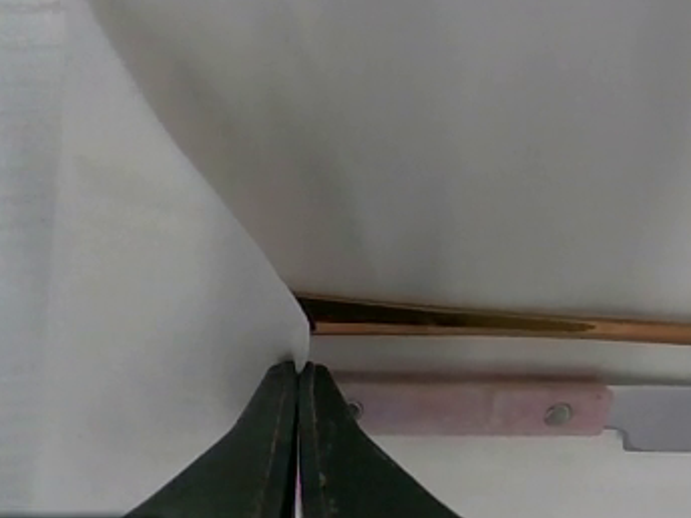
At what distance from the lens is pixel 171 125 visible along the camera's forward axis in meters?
0.140

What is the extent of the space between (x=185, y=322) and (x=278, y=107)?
0.048m

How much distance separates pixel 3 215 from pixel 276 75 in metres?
0.057

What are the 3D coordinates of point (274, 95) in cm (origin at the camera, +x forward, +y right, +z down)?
(14.1, -1.3, -3.0)

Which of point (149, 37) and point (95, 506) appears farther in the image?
point (95, 506)

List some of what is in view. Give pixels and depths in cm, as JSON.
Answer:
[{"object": "copper fork", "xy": [603, 328], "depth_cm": 18.4}, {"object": "paper napkin", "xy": [543, 65], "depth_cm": 15.1}, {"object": "pink-handled knife", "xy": [663, 414], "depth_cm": 20.2}]

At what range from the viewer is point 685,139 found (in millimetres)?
163

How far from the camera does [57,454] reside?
0.547 feet

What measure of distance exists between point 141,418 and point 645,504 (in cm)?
14.1

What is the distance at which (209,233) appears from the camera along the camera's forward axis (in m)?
0.150

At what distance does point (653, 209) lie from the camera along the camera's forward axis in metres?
0.169

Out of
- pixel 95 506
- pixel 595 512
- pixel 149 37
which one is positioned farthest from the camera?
pixel 595 512

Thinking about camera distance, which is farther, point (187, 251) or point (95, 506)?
point (95, 506)

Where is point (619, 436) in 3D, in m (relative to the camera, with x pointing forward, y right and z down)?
(0.202, 0.070, 0.046)

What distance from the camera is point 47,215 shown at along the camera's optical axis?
5.63 inches

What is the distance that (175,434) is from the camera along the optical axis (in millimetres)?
171

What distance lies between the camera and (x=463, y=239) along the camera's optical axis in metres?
0.163
